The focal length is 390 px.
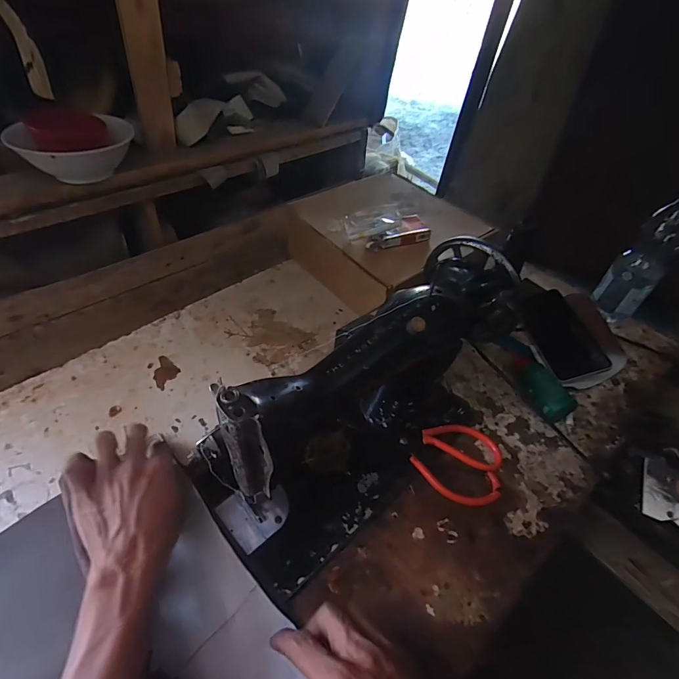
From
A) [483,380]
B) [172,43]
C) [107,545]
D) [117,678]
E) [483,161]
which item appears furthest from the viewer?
[483,161]

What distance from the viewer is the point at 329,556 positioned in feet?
1.325

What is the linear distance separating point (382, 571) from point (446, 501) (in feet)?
0.343

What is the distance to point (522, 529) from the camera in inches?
17.06

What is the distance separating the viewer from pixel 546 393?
1.705 ft

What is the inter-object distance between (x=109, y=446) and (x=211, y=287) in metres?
0.473

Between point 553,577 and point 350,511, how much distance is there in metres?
0.920

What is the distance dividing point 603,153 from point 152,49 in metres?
0.691

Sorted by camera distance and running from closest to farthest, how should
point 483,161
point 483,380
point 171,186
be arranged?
1. point 483,380
2. point 171,186
3. point 483,161

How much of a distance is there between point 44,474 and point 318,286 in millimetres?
455

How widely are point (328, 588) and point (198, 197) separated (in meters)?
1.122

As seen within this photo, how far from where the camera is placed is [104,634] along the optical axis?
0.964 ft

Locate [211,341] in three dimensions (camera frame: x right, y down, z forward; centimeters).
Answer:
(-19.1, 0.2, 58.7)

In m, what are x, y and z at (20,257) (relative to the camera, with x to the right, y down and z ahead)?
(-0.490, -0.126, 0.605)

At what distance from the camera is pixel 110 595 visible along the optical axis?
0.310m

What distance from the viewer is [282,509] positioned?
1.409 feet

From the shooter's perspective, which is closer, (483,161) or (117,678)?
(117,678)

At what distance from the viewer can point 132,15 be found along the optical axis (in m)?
0.518

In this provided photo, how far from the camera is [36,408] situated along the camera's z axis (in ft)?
1.623

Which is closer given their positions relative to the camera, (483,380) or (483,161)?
(483,380)

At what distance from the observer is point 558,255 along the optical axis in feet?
2.405

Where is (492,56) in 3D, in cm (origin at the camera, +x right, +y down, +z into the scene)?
(31.0, -57.3, 79.8)

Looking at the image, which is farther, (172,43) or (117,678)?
(172,43)
